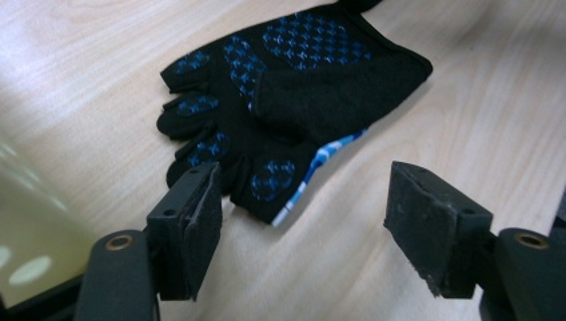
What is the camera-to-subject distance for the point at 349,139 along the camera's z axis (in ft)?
0.385

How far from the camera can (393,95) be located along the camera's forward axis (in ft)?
0.424

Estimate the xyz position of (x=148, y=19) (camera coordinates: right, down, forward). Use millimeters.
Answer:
(-77, -80, 164)

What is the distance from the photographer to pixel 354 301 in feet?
0.330

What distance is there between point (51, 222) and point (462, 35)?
215 millimetres

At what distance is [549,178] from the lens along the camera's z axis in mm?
129

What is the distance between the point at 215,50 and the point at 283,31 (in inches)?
1.43

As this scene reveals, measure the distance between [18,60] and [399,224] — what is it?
7.47 inches

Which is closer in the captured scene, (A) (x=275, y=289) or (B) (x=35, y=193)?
(B) (x=35, y=193)

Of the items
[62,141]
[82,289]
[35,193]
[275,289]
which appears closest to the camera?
[82,289]

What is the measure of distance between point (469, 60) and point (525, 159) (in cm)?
6.4

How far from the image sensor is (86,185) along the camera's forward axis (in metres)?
0.115

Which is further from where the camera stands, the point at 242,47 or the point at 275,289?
the point at 242,47

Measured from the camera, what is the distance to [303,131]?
0.375 ft

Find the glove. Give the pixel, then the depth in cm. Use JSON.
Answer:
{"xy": [287, 100], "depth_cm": 12.2}

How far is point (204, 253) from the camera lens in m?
0.077

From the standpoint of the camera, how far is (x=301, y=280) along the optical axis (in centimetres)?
10.3

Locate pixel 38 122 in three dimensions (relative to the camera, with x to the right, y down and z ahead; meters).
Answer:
(-0.109, -0.017, 0.128)
